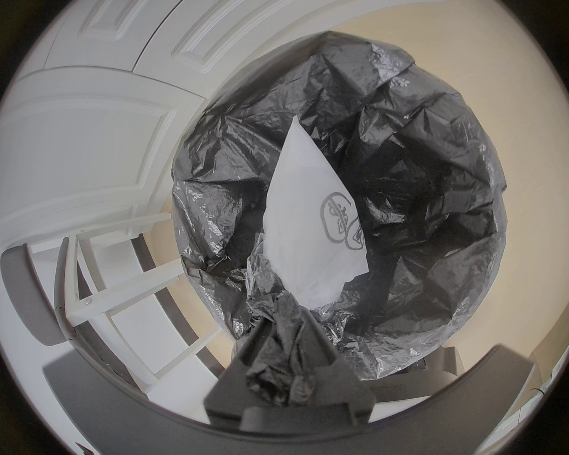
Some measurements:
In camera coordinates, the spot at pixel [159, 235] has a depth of 0.66 m.
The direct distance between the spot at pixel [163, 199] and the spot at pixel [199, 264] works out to 0.63 m.
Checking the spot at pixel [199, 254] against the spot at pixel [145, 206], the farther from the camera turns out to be the spot at pixel [145, 206].
